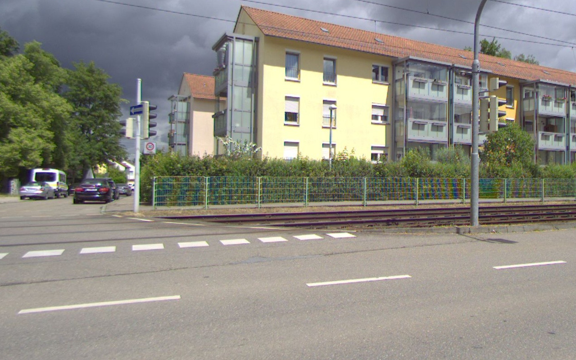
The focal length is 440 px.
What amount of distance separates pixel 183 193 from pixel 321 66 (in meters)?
13.5

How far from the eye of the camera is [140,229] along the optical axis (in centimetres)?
1006

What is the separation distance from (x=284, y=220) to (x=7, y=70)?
44.8 m

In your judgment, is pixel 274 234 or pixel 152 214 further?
pixel 152 214

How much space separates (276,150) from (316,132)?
286 centimetres

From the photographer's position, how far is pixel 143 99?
1452cm

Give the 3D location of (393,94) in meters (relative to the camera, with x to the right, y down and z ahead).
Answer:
(7.06, -5.49, 28.93)

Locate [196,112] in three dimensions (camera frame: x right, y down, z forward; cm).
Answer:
(-1079, -787, 5476)

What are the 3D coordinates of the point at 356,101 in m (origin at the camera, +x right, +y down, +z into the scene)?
(4.51, -4.95, 28.39)

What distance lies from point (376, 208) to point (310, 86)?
13032mm

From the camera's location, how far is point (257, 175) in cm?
1836

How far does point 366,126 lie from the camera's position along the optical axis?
1131 inches

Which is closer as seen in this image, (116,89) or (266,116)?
(266,116)

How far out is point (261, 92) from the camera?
25985 mm

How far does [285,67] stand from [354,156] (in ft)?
23.9

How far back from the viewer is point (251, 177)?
60.2 ft

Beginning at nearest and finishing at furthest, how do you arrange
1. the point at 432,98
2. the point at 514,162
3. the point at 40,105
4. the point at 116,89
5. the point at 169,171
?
the point at 169,171 → the point at 514,162 → the point at 432,98 → the point at 40,105 → the point at 116,89

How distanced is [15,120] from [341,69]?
34886 millimetres

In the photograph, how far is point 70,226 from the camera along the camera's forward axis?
10718mm

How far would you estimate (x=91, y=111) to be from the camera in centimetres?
6987

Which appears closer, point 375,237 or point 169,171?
point 375,237

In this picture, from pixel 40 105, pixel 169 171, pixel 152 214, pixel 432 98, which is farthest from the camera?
pixel 40 105

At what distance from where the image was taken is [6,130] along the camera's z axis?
47298 mm
